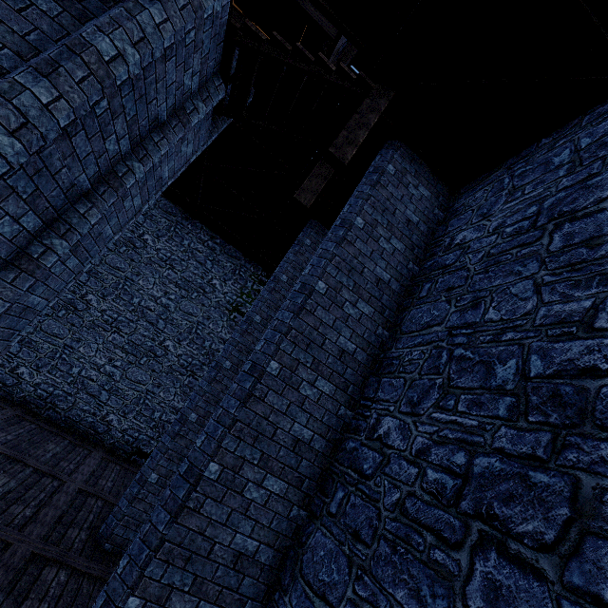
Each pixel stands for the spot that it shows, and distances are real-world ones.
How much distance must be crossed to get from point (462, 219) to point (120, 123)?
5.55 meters

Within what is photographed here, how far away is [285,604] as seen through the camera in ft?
11.8

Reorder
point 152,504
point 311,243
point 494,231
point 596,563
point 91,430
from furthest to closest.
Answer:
1. point 91,430
2. point 311,243
3. point 152,504
4. point 494,231
5. point 596,563

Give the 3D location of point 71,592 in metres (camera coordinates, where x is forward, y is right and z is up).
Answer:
(5.08, -3.88, -4.82)

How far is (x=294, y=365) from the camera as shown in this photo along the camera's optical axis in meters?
4.54

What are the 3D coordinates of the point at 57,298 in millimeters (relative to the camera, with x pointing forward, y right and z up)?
(5035, -4083, 87)

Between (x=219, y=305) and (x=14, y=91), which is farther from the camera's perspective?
(x=219, y=305)

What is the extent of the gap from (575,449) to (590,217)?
2600 millimetres

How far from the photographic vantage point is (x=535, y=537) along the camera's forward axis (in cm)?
213

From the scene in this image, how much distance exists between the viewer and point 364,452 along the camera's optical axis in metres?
4.06

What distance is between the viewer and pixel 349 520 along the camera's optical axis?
11.8ft

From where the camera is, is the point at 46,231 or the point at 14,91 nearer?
the point at 14,91

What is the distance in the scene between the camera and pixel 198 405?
7.66 m

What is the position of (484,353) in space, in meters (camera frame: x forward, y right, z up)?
(3.42, 2.04, -0.56)

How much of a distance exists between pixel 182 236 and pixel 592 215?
14.2 meters

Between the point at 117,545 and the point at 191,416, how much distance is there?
2894mm

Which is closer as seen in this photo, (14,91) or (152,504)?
(14,91)

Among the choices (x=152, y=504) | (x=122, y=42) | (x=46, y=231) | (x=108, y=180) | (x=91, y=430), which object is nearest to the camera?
(x=122, y=42)

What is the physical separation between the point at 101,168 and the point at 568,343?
5468mm

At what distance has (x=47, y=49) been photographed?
3.02m

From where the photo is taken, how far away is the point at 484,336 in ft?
11.7

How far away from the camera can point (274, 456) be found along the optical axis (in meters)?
4.20

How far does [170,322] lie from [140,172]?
1006 cm
